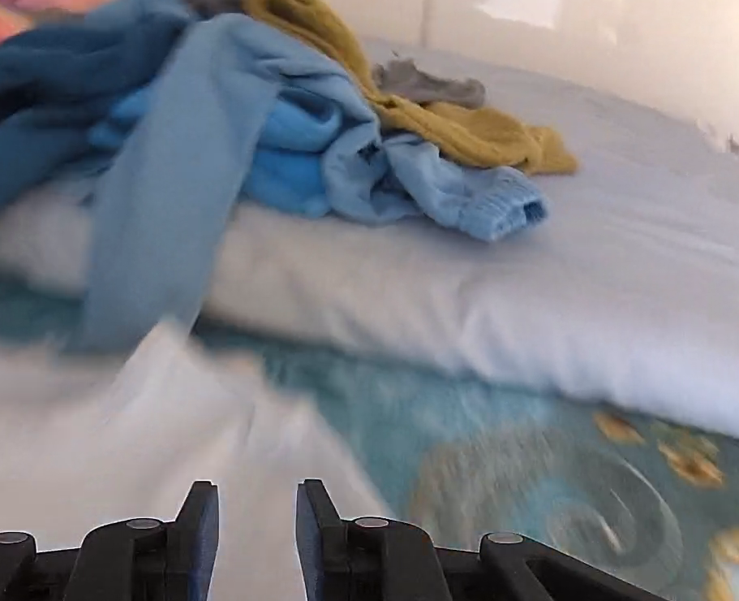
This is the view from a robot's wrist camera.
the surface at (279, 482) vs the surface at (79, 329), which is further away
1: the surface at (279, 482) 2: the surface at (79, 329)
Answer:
2
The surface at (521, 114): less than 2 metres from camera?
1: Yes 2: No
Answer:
1
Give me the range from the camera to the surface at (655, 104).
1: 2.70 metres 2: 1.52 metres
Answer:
2
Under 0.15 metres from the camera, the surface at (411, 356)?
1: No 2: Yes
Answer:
1
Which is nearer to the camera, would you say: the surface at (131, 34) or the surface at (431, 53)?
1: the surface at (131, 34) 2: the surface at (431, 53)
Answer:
1
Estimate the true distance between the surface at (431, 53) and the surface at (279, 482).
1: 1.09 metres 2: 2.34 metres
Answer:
1
